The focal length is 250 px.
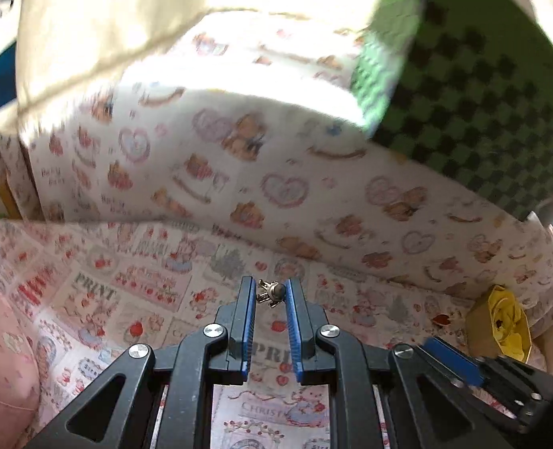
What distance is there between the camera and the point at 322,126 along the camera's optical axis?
0.481 ft

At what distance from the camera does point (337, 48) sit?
0.194 meters

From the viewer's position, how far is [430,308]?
22.5 cm

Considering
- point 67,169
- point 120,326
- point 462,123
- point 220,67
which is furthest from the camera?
point 67,169

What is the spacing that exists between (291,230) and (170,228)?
0.118 meters

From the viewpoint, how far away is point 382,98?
4.43 inches

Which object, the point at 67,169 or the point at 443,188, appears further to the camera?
the point at 67,169

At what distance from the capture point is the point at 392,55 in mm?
102

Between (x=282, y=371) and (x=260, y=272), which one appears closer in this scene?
(x=282, y=371)

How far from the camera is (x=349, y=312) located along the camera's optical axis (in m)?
0.203

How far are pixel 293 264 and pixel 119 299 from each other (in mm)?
160

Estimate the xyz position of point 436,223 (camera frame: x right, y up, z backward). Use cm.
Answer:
(13.9, 0.0, -17.9)

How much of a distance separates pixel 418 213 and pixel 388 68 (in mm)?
118

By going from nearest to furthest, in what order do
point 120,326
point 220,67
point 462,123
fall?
point 462,123 < point 120,326 < point 220,67

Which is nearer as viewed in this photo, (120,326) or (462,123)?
(462,123)

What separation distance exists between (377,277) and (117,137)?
0.937 ft

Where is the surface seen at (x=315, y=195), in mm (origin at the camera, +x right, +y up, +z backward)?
(30, 22, -183)

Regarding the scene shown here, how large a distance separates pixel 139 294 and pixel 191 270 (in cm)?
5.1

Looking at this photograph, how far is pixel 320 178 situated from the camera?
17.2 centimetres

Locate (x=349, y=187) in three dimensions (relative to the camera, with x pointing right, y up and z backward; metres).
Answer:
(0.053, 0.027, -0.173)

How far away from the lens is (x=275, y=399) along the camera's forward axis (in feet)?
0.453

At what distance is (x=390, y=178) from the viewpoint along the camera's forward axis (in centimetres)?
16.0

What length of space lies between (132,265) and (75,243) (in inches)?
3.20
